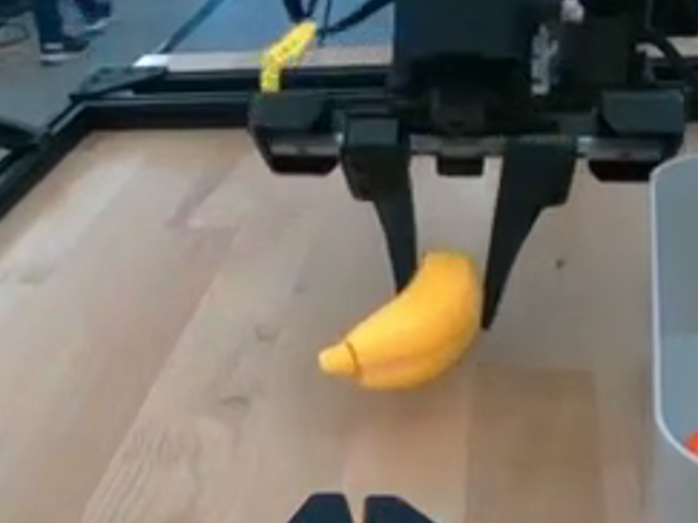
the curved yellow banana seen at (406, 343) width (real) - 3.4 centimeters
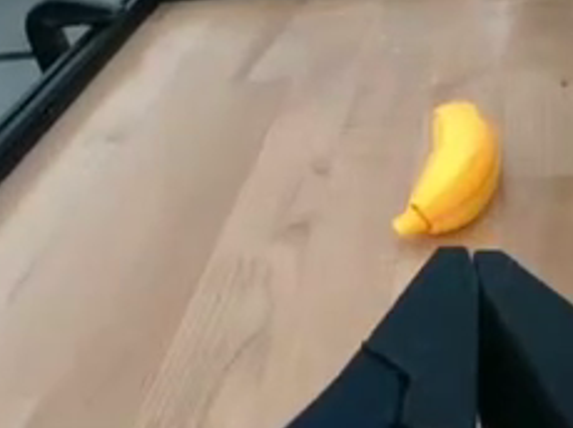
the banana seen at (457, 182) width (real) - 3.5 centimeters
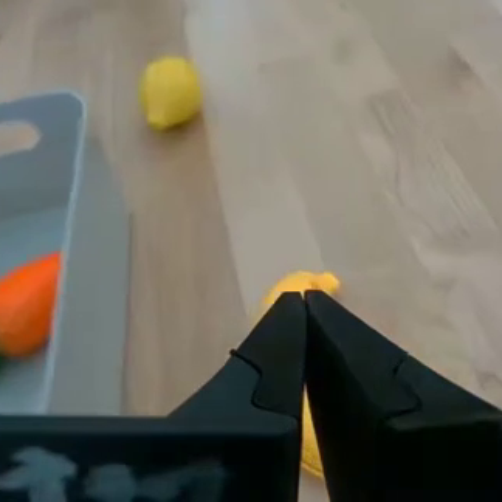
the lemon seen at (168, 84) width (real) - 3.9 centimeters
